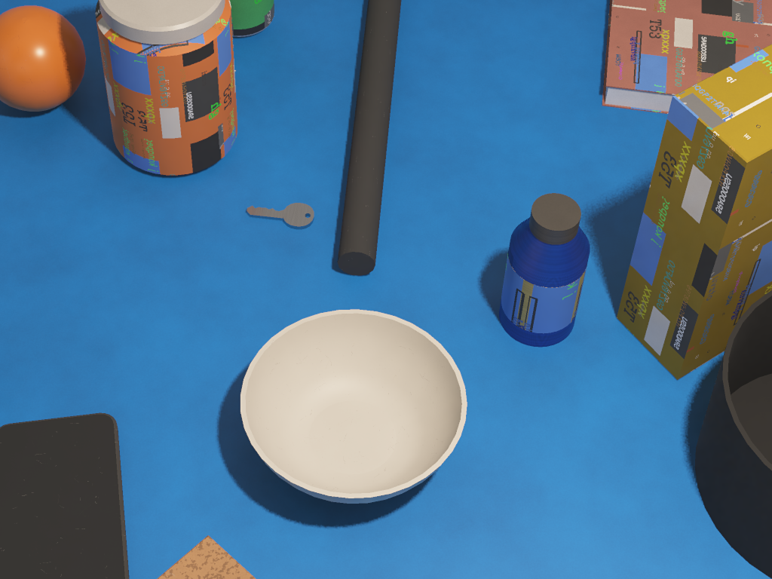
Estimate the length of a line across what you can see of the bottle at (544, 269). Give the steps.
Actual span ≈ 4.8 cm
Opposite edges: (506, 262), (583, 277)
Apparent span = √((583 - 506)² + (277 - 262)²) = 78 px
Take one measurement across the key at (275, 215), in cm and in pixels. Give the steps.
Actual span ≈ 4.4 cm
Opposite edges: (249, 215), (314, 215)
Apparent span = 314 - 249 = 65 px
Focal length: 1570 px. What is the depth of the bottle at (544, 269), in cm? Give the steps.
Distance = focal length × actual span / apparent span = 1570 × 4.8 / 78 = 96.6 cm
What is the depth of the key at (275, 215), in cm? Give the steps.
Distance = focal length × actual span / apparent span = 1570 × 4.4 / 65 = 106.3 cm
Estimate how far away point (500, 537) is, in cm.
92.5
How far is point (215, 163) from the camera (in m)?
1.091
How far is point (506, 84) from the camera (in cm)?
115.7
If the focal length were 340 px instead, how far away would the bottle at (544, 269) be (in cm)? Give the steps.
Distance = focal length × actual span / apparent span = 340 × 4.8 / 78 = 20.9 cm
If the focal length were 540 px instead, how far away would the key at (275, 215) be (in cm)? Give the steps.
Distance = focal length × actual span / apparent span = 540 × 4.4 / 65 = 36.6 cm
